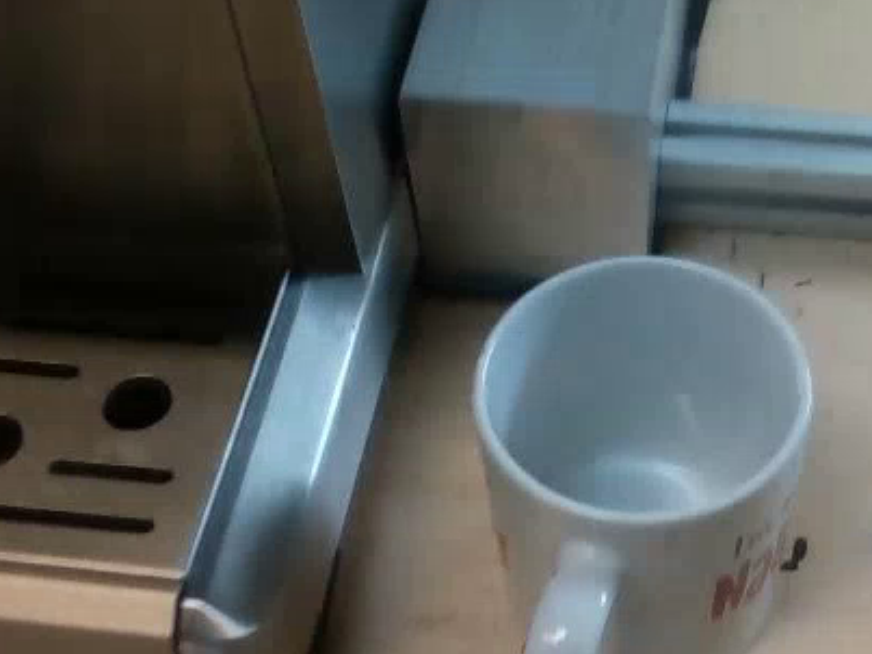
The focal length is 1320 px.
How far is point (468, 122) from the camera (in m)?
0.400
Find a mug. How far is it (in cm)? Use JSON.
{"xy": [643, 393], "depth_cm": 37.5}
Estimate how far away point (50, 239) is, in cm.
40.1
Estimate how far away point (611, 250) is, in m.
0.437
